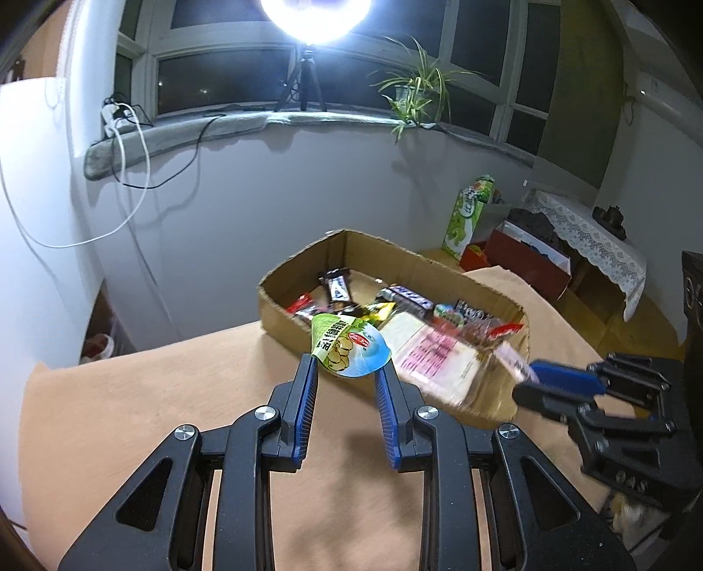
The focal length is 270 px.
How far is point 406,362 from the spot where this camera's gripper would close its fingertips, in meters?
0.103

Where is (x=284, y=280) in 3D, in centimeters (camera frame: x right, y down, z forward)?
(-6.5, -1.2, 27.8)

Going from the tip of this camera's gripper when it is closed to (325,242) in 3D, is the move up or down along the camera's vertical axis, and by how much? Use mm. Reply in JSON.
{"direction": "up", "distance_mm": 95}

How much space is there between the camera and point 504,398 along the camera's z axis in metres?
0.207

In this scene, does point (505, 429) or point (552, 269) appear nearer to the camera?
point (505, 429)

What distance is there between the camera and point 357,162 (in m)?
0.627

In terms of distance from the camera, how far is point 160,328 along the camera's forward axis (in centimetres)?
65.3

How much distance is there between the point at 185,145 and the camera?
0.421 metres

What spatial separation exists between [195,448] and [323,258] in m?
0.290

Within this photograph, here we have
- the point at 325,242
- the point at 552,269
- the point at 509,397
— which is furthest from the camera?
the point at 552,269

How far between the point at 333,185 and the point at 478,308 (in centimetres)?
48.3

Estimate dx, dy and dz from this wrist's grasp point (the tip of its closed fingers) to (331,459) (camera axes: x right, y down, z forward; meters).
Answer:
(-0.012, 0.100, 0.057)

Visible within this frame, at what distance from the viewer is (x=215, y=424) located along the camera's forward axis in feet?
0.635

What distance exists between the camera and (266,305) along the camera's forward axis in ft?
0.783

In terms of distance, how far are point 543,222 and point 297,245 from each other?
1.014 meters

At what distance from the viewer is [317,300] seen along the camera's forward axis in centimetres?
32.3

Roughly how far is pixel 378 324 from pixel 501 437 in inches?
8.39

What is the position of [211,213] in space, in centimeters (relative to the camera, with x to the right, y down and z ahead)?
(-30.8, -17.9, 54.6)

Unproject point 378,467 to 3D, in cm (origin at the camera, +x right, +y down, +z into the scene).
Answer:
(2.6, 14.3, 18.6)

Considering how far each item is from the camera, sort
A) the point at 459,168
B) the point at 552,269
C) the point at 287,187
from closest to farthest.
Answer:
the point at 287,187 → the point at 552,269 → the point at 459,168

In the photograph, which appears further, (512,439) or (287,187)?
(287,187)

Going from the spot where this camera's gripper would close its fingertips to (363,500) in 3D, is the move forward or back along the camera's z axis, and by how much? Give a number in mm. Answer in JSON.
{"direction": "forward", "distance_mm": 32}

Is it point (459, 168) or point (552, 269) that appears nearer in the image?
point (552, 269)

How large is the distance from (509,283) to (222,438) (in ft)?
1.562

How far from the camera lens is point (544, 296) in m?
0.713

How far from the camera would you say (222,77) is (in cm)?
84.3

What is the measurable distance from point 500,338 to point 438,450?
0.224 meters
